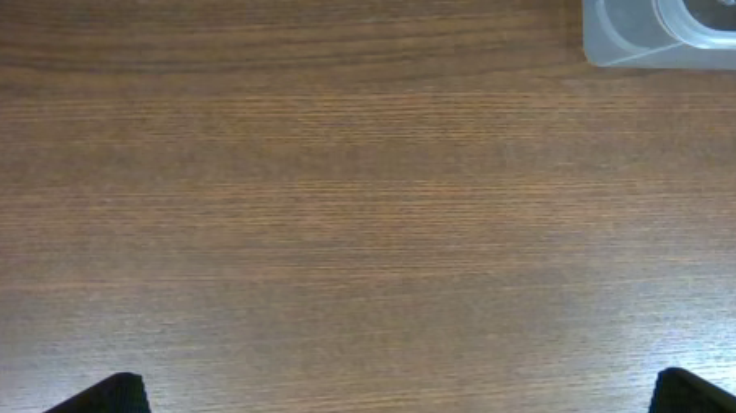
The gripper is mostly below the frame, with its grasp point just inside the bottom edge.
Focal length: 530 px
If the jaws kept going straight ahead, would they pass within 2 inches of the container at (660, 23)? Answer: no
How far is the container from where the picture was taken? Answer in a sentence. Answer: Judging by eye, the container is 7.4 inches from the camera.
